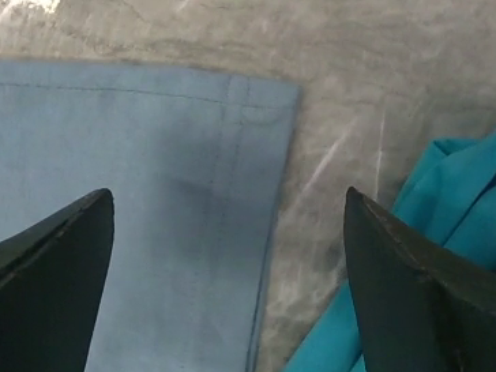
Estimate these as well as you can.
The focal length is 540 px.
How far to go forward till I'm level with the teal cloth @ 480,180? 1.2 cm
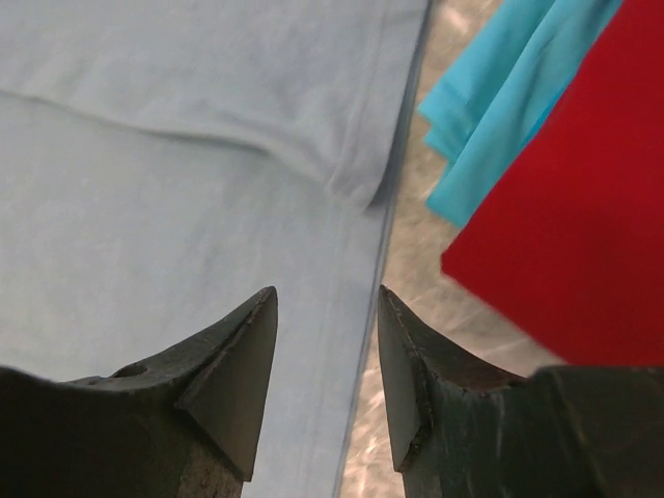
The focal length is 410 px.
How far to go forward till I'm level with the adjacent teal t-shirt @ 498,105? 7.7 cm
